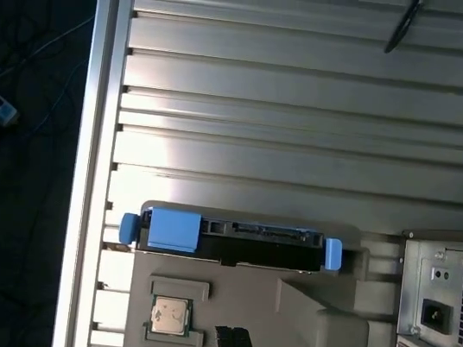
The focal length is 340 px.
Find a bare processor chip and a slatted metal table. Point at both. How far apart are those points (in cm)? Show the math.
Bare processor chip: at (169, 316), depth ≈ 32.1 cm
Slatted metal table: at (293, 112), depth ≈ 34.7 cm
Gap in the image plane ≈ 23.4 cm
Depth gap = 34.7 − 32.1 = 2.6 cm
Straight-line distance = √(gap in the image plane² + depth gap²) = √(23.4² + 2.6²) = 23.5 cm
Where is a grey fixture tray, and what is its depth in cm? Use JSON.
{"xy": [263, 298], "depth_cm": 33.2}
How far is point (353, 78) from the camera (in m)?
0.349
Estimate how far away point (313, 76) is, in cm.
34.8
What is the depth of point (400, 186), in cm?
34.4
